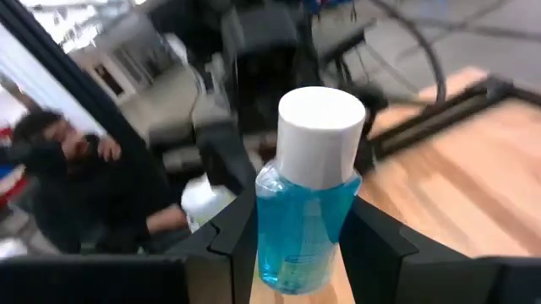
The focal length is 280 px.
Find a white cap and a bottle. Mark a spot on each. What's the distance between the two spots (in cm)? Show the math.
White cap: at (322, 112), depth ≈ 6.8 cm
Bottle: at (308, 181), depth ≈ 7.3 cm
Offset in the image plane ≈ 1.8 cm
Depth offset = 7.3 − 6.8 = 0.5 cm
Distance = √(offset in the image plane² + depth offset²) = √(1.8² + 0.5²) = 1.9 cm
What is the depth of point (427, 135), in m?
0.61
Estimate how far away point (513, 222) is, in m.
0.39
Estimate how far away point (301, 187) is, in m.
0.07
